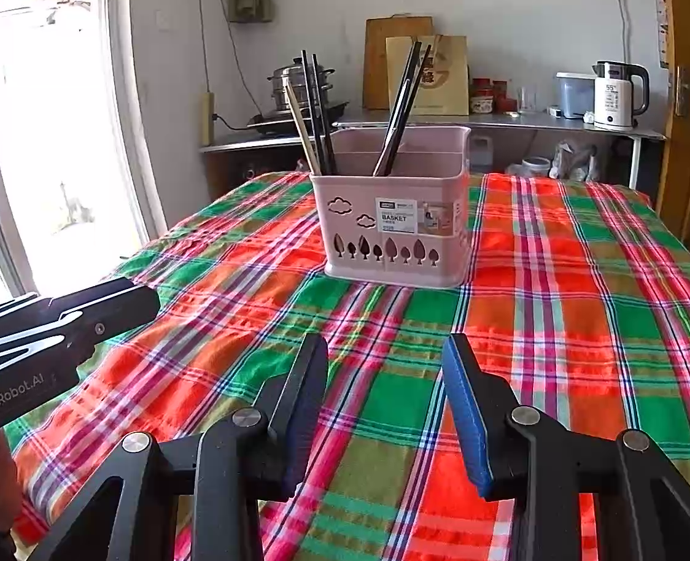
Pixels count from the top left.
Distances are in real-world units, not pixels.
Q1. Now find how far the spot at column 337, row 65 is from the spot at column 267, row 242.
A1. Approx. 1.467 m

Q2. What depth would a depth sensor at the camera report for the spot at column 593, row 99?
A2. Approx. 1.077 m

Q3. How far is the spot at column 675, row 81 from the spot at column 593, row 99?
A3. Approx. 0.358 m

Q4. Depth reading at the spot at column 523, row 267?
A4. Approx. 0.355 m

